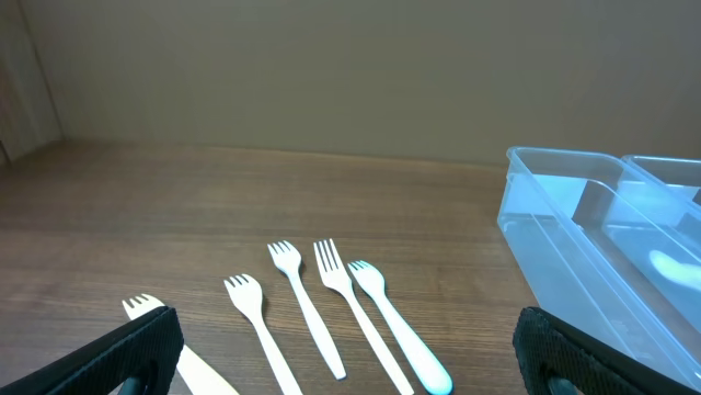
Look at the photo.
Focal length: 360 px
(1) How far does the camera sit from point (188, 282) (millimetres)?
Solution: roughly 340 mm
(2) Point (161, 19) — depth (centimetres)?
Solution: roughly 53.9 cm
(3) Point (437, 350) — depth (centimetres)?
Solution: roughly 28.9 cm
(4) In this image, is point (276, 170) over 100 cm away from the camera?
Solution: no
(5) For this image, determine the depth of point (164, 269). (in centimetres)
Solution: roughly 35.3 cm
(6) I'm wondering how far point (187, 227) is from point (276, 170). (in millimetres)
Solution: roughly 177 mm
